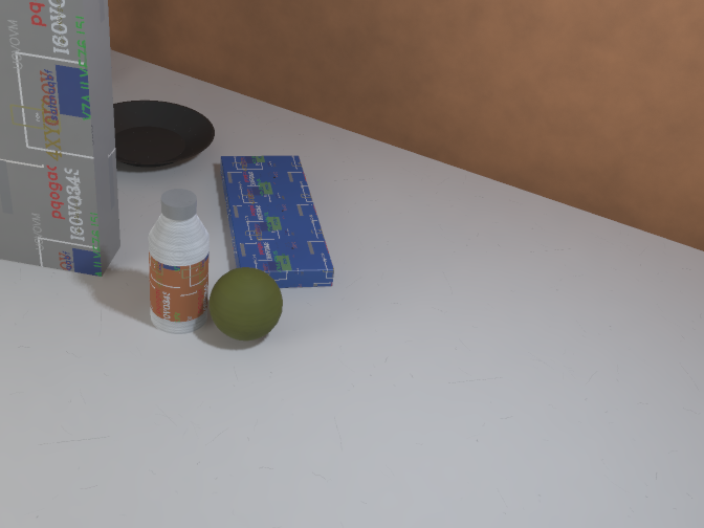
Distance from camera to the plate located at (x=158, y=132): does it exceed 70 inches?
No

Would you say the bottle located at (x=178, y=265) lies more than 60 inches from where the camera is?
No

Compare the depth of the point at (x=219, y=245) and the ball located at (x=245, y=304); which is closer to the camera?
The ball located at (x=245, y=304)

